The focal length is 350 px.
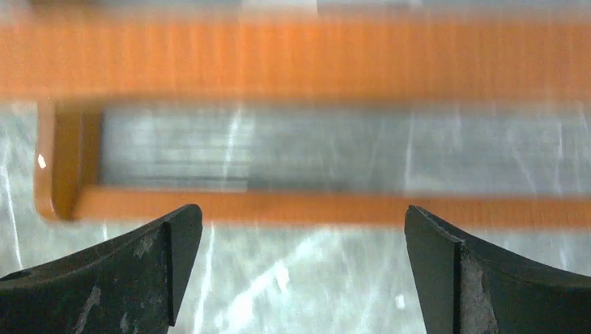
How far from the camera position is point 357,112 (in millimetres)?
226

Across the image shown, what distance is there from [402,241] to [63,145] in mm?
213

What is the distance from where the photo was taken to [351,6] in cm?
20.8

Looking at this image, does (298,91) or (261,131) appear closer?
(298,91)

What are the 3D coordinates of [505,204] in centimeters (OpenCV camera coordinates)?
(13.2, 2.3, 21.2)

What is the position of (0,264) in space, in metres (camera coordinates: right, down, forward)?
(-0.202, 0.067, 0.249)

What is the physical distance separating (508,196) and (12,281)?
9.36 inches

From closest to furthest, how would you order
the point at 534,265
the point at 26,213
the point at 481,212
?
1. the point at 534,265
2. the point at 481,212
3. the point at 26,213

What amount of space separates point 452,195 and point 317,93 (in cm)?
17.0

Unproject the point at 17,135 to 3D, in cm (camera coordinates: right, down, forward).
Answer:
(-19.4, -2.2, 25.5)

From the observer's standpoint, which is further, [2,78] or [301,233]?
[301,233]

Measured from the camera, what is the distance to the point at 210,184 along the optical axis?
0.766ft

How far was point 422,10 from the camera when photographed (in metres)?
0.224

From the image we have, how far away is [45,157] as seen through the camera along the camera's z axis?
0.675ft

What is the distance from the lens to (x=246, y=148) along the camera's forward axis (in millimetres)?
231

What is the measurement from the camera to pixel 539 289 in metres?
0.058

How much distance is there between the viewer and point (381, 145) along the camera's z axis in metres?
0.224

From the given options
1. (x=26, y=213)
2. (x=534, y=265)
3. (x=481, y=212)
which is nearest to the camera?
(x=534, y=265)

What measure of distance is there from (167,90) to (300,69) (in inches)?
1.25

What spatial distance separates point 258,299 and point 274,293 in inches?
0.43

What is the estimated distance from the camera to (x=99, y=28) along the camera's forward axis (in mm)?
86

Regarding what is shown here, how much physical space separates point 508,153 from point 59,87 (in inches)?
9.15

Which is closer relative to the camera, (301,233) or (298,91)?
(298,91)
